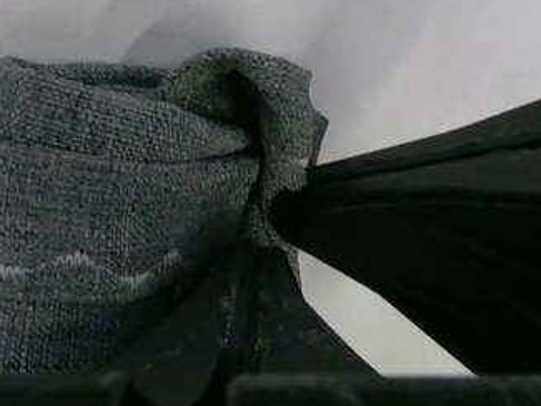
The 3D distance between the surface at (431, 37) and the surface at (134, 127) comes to 14.9 centimetres.
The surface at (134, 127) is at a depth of 11.3 centimetres.
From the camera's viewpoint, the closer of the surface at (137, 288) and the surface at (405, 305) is the surface at (137, 288).
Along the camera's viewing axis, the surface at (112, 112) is 11.0 centimetres out.
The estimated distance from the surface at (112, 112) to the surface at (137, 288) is 3.3 centimetres.
